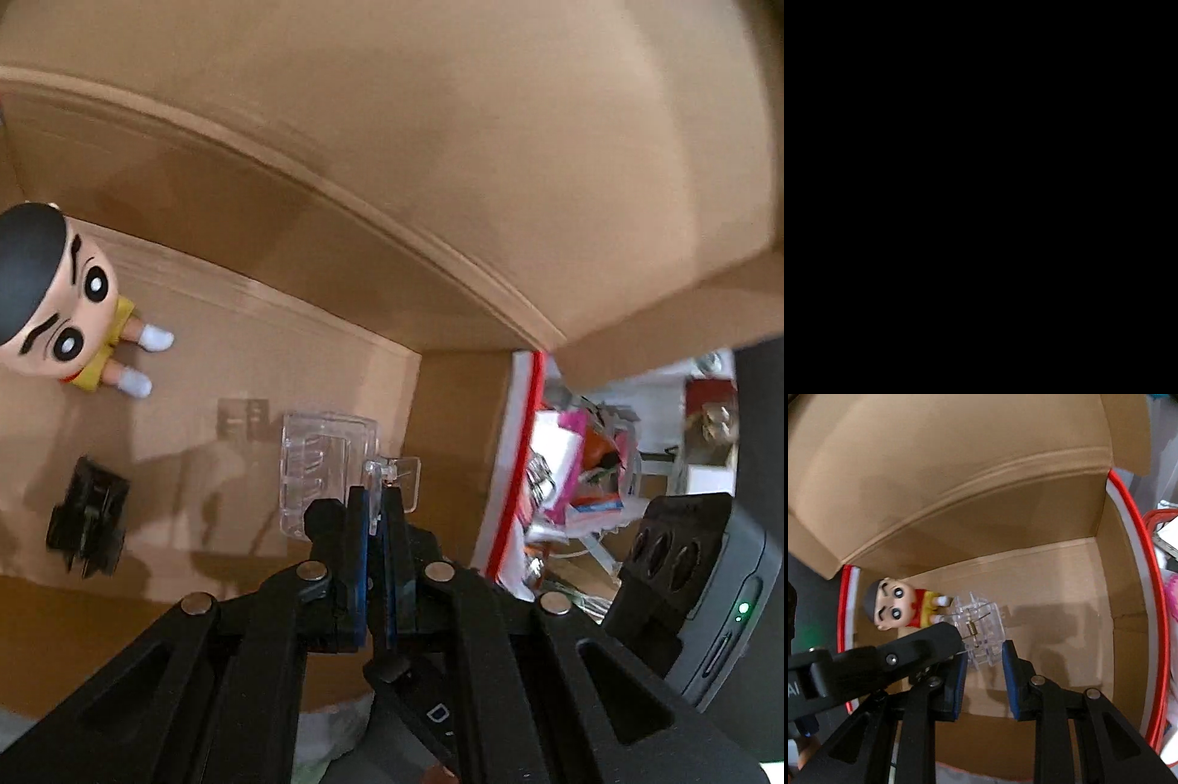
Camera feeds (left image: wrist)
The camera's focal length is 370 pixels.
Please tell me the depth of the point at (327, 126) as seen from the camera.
8.9 cm
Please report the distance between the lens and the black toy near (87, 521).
11.1 cm
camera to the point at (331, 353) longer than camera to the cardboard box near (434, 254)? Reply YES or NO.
YES
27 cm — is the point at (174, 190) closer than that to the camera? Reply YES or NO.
YES
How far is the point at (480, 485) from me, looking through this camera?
23.1 cm
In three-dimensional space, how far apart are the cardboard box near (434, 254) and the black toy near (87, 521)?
18.8 cm
